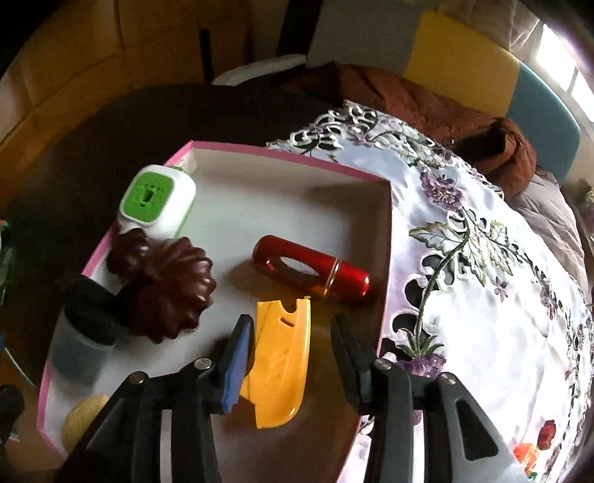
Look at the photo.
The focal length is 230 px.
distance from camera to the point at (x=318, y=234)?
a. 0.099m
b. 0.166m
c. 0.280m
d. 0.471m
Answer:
b
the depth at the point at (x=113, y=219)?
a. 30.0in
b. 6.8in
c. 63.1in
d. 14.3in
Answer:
b
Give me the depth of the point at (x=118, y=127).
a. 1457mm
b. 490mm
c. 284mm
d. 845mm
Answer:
c
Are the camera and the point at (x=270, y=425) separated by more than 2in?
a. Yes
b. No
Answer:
a
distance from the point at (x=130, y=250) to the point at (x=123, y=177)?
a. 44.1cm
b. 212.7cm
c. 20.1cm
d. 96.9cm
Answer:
c
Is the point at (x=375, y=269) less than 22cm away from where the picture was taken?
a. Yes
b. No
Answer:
a
